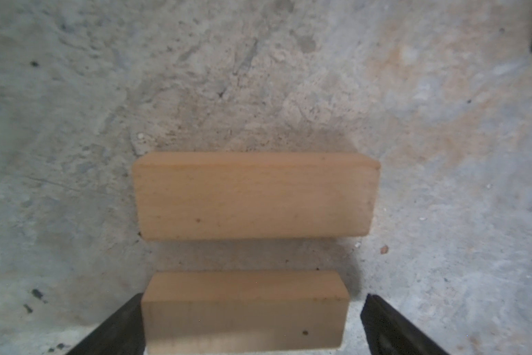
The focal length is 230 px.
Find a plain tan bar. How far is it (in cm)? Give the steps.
Position in the image: (245, 312)
Endpoints: (142, 314), (348, 308)
Span in pixels = √((348 - 142)² + (314 - 308)²) = 206 px
Actual span ≈ 7.3 cm
Depth = focal length × actual span / span in pixels = 230 × 7.3 / 206 = 8.2 cm
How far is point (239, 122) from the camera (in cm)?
7.9
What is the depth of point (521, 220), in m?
0.097
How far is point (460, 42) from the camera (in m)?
0.076
